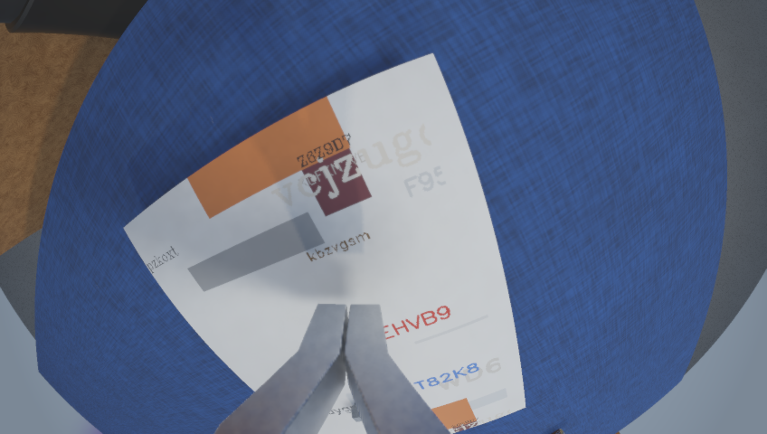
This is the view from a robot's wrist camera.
**Question:** right shift needed to reach pixel (525, 423)?
**Answer:** Yes.

**Question:** Do you need to move left to be aligned with pixel (237, 325)?
**Answer:** Yes.

**Question:** Could you tell me how far to the left or right pixel (279, 144) is from the fingers?
**Answer:** 2.2 centimeters left.

**Question:** Up or down, in the image from the gripper's camera, to point the fingers at pixel (525, 423)?
**Answer:** Down.

